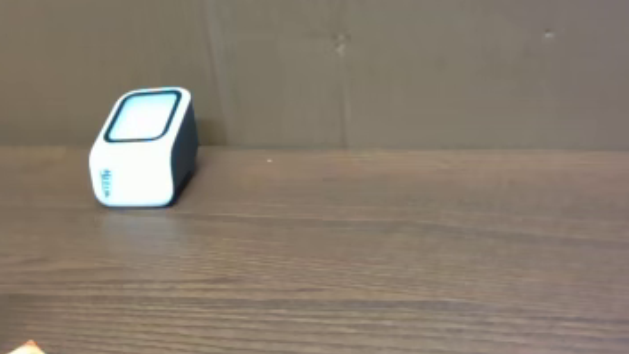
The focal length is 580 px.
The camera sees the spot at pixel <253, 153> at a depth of 26.3 inches.
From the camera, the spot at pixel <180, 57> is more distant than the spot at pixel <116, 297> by 9.2 inches.
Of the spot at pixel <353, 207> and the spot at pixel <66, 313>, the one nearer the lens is the spot at pixel <66, 313>.
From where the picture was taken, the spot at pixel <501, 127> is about 23.7 inches away.
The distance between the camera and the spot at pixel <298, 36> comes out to 24.2 inches.
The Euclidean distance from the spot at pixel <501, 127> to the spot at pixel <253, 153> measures 10.3 inches.
